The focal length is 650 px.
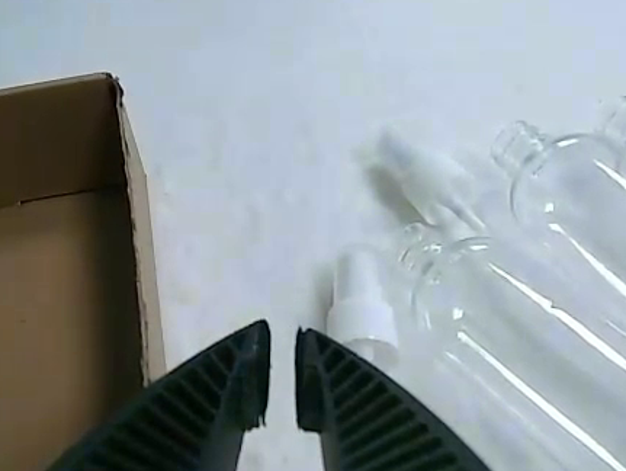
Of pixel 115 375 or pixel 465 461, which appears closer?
pixel 465 461

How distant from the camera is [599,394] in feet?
0.709

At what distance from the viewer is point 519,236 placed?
25.0cm

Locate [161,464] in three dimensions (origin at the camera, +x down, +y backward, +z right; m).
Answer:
(0.033, -0.093, -0.022)

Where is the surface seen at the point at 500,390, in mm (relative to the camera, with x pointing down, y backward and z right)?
(52, -218, 62)

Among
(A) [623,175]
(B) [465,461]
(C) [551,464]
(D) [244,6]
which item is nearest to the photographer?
(B) [465,461]

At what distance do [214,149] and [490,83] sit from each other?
13.7 cm

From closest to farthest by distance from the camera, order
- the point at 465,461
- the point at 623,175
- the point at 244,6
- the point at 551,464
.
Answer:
the point at 465,461 < the point at 551,464 < the point at 623,175 < the point at 244,6

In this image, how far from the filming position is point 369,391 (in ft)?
0.373

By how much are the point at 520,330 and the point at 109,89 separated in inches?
6.71

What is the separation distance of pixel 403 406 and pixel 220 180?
0.641ft

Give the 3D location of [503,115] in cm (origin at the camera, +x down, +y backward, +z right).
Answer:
(-5.5, -30.5, 8.7)

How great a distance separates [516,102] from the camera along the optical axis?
0.310m

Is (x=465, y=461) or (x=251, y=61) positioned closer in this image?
(x=465, y=461)

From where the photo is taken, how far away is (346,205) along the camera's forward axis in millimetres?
278

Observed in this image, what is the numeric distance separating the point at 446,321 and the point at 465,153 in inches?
3.66

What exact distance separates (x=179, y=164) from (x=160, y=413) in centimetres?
20.3

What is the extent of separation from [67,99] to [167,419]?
6.71 inches

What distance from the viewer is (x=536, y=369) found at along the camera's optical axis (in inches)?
8.70

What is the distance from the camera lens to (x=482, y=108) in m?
0.311

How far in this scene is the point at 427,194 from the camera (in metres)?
0.260

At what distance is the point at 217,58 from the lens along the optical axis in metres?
0.342

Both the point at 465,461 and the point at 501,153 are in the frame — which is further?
the point at 501,153
